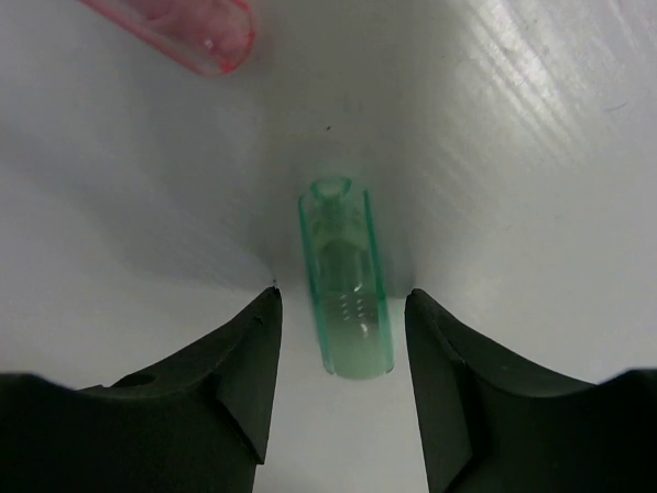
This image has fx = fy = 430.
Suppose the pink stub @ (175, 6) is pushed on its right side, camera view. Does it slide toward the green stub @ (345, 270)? no
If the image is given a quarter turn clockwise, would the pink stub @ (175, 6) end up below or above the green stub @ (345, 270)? above
